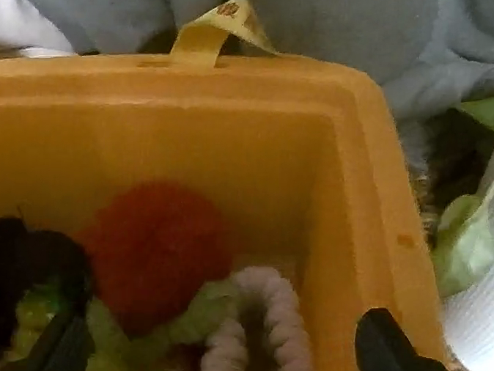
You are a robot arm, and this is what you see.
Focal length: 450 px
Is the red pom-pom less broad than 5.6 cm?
no
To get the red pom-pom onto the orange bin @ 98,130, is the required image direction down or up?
up
